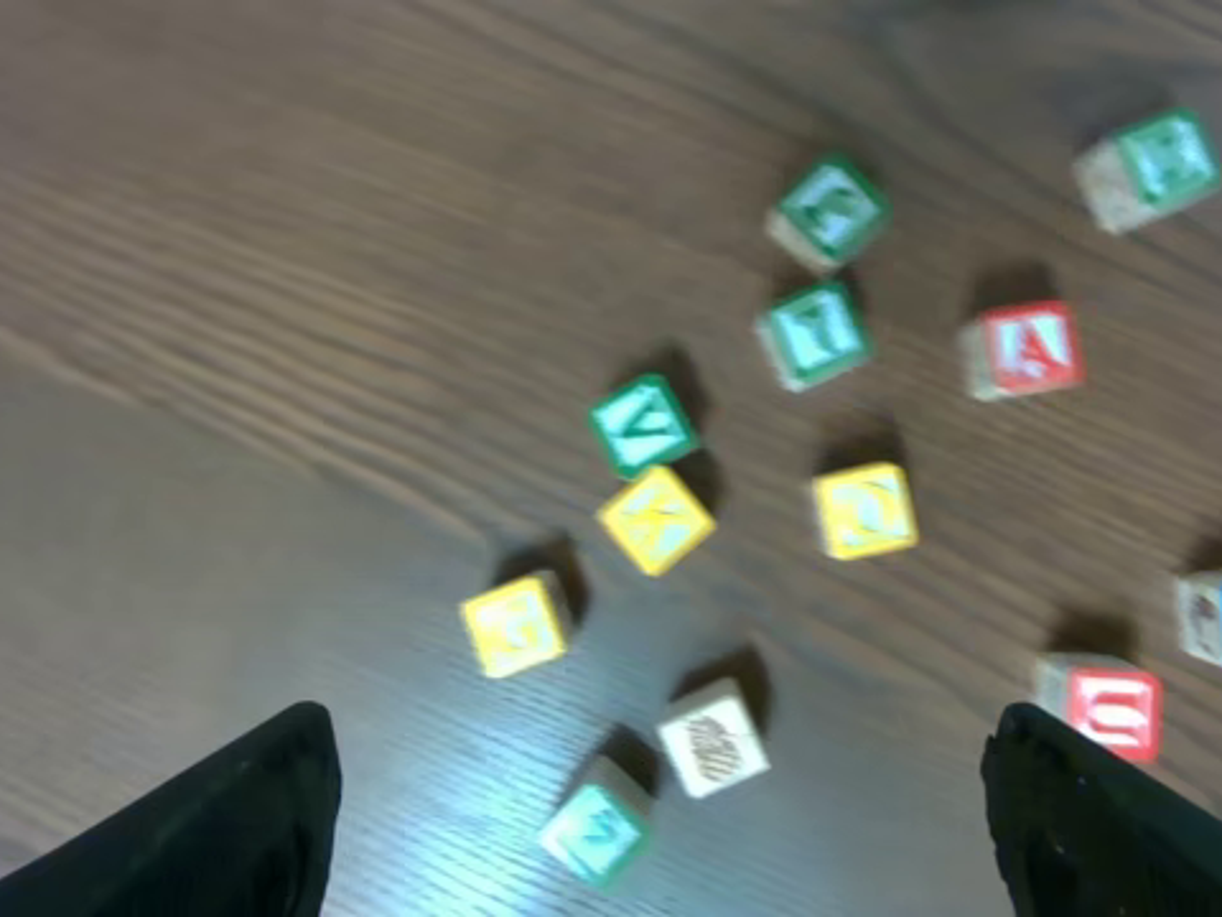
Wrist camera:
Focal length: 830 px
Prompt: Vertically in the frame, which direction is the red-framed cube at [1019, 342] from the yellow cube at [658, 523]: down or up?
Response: Up

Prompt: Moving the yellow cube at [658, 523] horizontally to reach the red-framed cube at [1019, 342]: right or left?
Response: Right

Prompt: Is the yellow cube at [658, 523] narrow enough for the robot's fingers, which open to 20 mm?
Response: Nope

